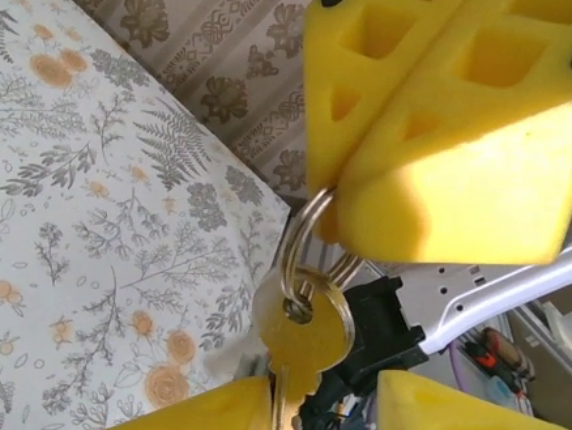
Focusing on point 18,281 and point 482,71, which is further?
point 18,281

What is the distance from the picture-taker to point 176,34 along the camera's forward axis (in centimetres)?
66.9

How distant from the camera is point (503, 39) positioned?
0.07 m

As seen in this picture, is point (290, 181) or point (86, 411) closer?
point (86, 411)

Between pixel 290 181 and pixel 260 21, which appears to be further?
pixel 290 181

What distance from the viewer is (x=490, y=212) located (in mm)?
69

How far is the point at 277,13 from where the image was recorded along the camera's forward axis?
63.2 centimetres

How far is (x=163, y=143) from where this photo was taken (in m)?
0.58

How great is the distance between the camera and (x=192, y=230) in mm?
532

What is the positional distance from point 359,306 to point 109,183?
0.846 feet

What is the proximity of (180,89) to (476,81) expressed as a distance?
67.4cm

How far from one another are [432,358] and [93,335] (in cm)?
50.8

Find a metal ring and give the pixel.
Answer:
(297,241)

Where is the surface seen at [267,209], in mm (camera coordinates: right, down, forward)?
(-23, -7, 658)

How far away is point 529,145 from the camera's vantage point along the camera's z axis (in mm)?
63

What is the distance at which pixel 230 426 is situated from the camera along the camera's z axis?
0.237 ft

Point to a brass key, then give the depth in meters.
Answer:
(302,336), 0.087 meters

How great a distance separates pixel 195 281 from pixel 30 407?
190 mm

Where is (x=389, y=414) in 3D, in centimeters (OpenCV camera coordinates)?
(1.6, 3.2, 7.9)
